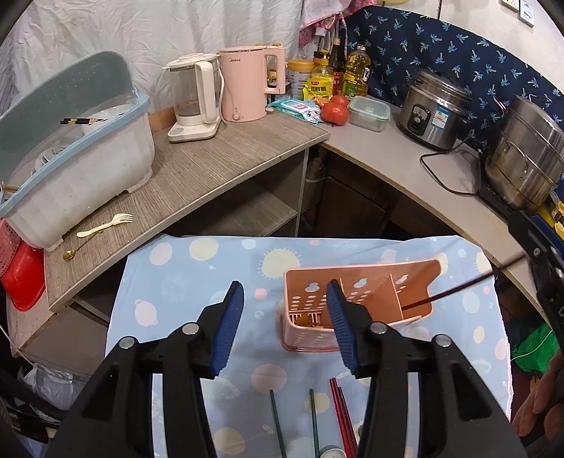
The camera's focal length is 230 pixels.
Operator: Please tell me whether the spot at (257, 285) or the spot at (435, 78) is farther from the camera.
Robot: The spot at (435, 78) lies farther out.
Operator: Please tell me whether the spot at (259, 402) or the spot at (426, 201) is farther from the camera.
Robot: The spot at (426, 201) lies farther out.
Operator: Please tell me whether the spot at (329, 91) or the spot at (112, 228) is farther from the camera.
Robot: The spot at (329, 91) lies farther out.
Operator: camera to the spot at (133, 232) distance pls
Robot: The depth is 0.348 metres.
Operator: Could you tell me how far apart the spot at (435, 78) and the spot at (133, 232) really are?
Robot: approx 0.917 metres
